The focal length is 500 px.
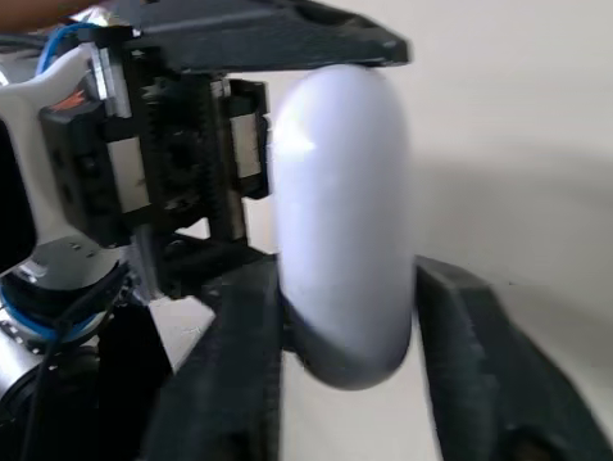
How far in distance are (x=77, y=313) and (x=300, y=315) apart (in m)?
0.250

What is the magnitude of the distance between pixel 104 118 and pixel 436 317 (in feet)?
0.320

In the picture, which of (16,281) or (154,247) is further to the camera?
(16,281)

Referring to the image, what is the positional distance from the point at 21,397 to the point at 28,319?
0.196 ft

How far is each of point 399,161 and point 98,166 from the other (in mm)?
87

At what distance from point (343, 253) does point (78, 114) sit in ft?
0.282

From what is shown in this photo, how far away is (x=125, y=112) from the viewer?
12.8 centimetres

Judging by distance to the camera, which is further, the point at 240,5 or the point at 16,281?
the point at 16,281

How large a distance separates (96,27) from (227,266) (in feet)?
0.229

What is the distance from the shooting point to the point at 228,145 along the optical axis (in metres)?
0.148

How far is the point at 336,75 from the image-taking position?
0.251 feet

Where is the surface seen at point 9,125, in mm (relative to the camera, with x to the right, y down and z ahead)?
(-79, -28, 133)

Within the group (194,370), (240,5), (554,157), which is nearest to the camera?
(194,370)

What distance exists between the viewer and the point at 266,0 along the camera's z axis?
0.305 ft

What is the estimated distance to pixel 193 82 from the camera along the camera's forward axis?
13.9cm

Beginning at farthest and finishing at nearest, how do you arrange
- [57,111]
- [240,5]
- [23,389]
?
[23,389], [57,111], [240,5]

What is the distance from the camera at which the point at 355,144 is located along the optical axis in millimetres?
72

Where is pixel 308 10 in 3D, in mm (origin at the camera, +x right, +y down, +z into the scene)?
(0, -39, 88)

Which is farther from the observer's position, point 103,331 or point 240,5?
point 103,331

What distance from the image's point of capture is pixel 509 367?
65 millimetres

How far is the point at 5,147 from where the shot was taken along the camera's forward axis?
12.9 centimetres

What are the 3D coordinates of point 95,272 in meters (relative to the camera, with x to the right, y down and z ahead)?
(-0.118, 0.024, 0.280)

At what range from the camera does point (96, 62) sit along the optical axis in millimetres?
125
